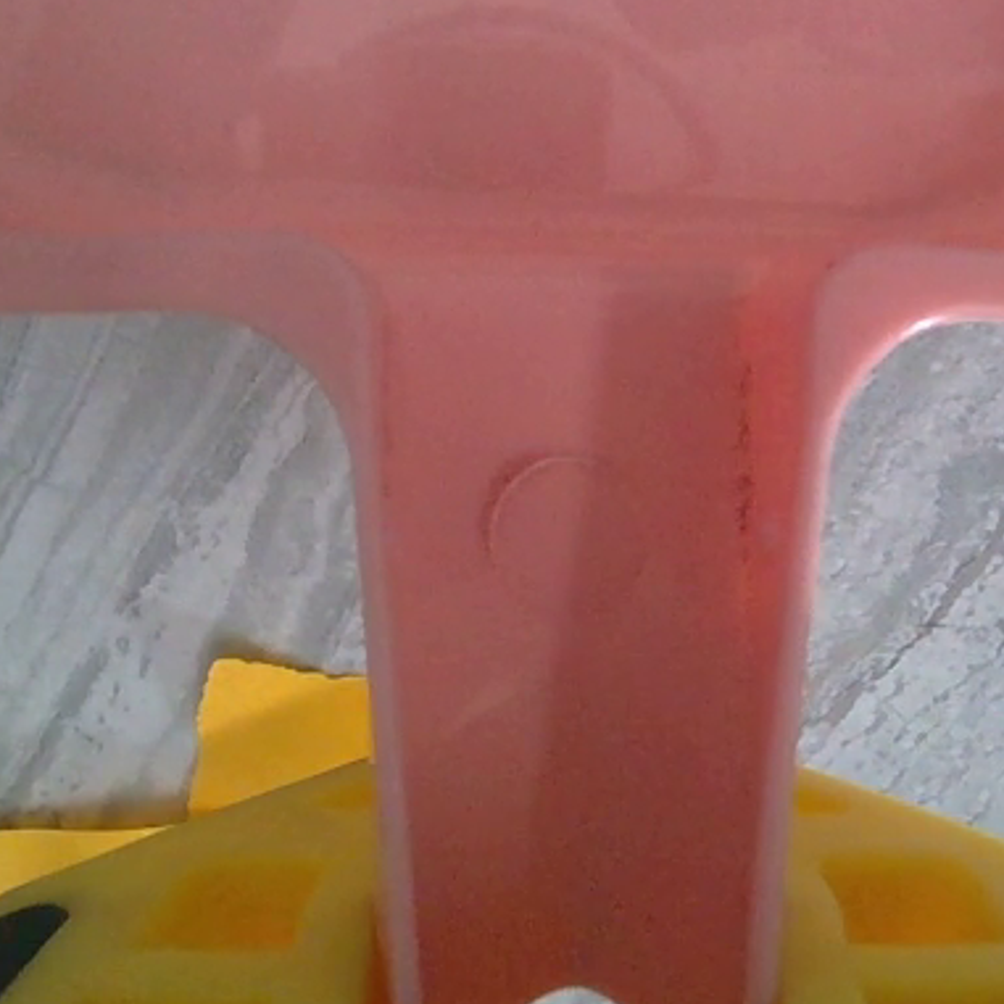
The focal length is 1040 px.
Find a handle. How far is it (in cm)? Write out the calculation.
Pixel: (588, 444)
Edges: (370, 652), (799, 652)
Size in pixels = 799 - 370 = 429 px
True size ≈ 2.4 cm
Depth = focal length × true size / size in pixels = 1040 × 2.4 / 429 = 5.8 cm
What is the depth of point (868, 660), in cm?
15.3
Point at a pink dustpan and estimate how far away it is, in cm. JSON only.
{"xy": [578, 111], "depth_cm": 9.5}
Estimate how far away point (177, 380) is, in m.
0.12
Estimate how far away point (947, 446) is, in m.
0.14
